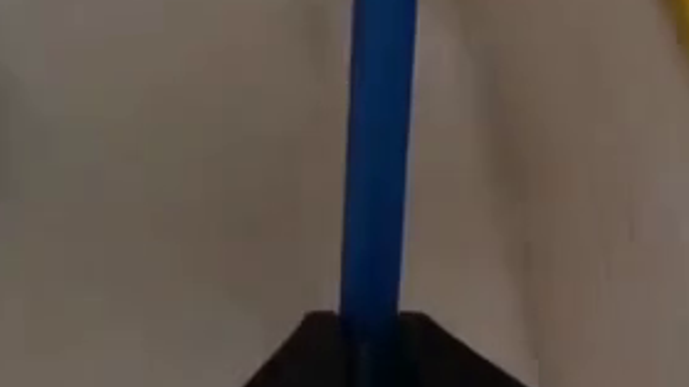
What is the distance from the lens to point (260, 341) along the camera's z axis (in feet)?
0.414

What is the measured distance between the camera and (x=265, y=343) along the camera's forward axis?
12.6 cm

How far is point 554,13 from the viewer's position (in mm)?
125

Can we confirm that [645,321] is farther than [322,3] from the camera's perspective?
Yes

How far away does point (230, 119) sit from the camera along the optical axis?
0.387ft

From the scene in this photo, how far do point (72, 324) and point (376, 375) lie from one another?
50mm

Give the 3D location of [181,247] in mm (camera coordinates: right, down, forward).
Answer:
(-25, 8, 120)

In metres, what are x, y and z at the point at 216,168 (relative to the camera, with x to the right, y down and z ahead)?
(-0.019, -0.004, 0.119)

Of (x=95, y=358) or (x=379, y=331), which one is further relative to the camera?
(x=95, y=358)

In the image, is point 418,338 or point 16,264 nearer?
point 418,338

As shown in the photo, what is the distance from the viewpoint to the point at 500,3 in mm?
123

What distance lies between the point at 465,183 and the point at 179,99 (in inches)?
1.83

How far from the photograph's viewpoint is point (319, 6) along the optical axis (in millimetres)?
117

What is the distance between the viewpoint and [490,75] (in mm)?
125

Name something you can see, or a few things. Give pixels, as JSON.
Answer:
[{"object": "blue crayon", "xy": [374, 139]}]

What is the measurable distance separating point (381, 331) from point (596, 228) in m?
0.054

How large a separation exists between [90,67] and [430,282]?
62 millimetres

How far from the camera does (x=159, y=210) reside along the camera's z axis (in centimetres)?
11.8
